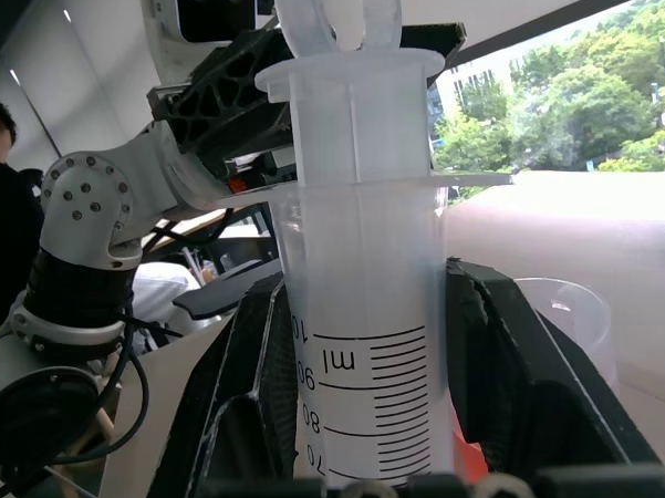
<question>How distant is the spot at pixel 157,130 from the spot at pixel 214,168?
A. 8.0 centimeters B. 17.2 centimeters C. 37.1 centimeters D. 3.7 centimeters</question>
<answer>D</answer>
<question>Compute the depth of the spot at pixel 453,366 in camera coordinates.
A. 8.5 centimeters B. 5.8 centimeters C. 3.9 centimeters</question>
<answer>A</answer>
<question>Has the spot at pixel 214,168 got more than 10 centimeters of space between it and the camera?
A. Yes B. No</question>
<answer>A</answer>
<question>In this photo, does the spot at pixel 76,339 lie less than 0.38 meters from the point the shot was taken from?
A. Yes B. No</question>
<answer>A</answer>
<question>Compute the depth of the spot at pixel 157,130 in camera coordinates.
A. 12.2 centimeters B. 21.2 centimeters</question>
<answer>B</answer>
